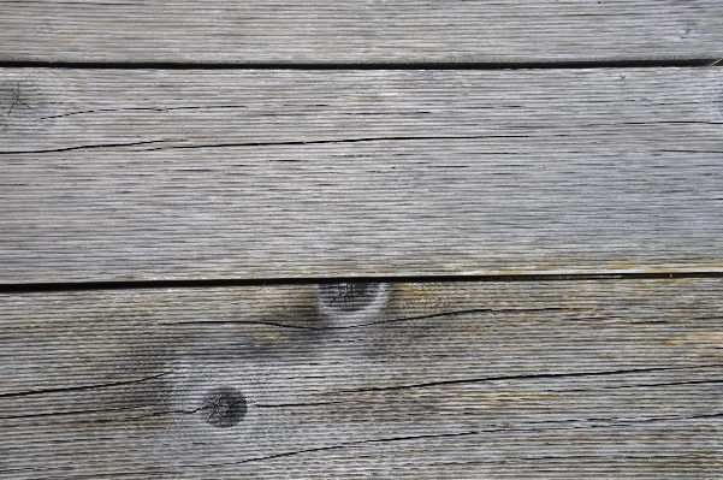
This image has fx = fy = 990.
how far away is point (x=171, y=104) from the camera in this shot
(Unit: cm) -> 69.2 cm
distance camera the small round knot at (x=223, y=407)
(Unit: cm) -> 67.8 cm
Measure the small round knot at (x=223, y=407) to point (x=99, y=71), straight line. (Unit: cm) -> 24.8 cm
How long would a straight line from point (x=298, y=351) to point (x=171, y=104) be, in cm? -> 19.4 cm
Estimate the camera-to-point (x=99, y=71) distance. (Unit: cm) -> 69.2 cm
